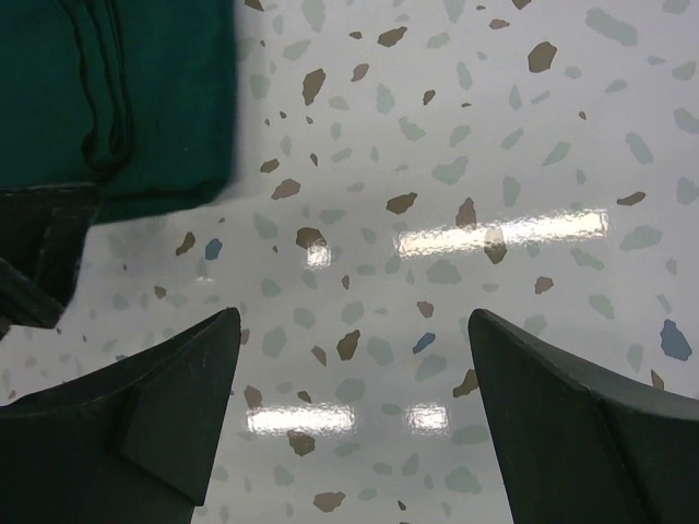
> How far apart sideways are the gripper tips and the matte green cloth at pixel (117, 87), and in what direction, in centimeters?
16.3 to the left
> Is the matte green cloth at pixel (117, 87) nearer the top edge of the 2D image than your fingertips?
yes
